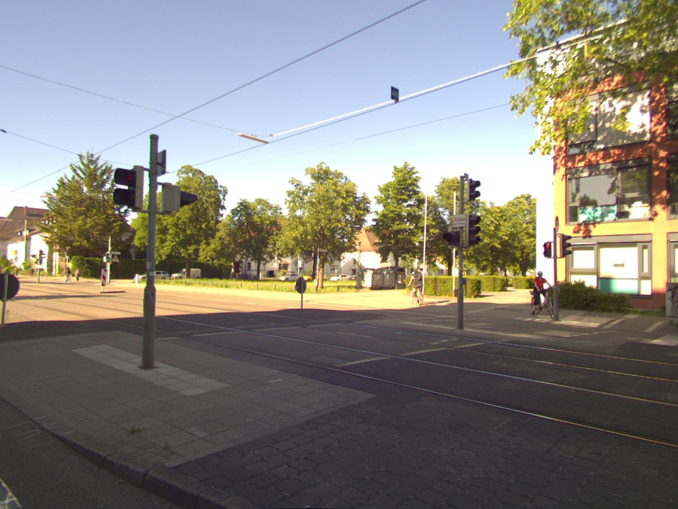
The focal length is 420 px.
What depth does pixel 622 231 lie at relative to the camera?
19313 mm

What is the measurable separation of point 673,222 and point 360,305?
13.4m

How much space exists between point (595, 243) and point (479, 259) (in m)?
22.5

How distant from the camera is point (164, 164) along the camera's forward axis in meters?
5.82

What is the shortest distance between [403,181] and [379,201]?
2698 millimetres

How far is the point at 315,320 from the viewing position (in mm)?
12254

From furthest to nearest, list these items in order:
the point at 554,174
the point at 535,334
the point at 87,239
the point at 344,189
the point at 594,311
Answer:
the point at 87,239 → the point at 344,189 → the point at 554,174 → the point at 594,311 → the point at 535,334

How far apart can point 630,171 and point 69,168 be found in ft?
207

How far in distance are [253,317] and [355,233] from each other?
19.0 meters

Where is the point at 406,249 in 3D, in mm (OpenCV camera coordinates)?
(5929, -436, 37909)

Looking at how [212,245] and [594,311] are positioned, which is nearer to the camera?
[594,311]

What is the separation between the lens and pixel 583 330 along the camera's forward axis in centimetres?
1305

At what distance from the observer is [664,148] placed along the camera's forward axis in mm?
18463

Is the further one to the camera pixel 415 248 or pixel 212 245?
pixel 212 245

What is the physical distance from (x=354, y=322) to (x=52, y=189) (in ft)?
194

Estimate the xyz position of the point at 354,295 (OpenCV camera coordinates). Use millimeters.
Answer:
(934, 2596, 27828)

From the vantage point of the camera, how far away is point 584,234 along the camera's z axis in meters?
20.3

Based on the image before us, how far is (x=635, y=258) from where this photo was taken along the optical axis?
1936cm

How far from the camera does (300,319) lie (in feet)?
39.9

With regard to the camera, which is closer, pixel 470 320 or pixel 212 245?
pixel 470 320

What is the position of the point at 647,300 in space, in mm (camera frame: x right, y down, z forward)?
(12849, 1871, 18640)

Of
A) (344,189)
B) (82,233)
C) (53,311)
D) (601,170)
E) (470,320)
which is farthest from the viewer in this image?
(82,233)

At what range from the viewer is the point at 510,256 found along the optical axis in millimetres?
48522
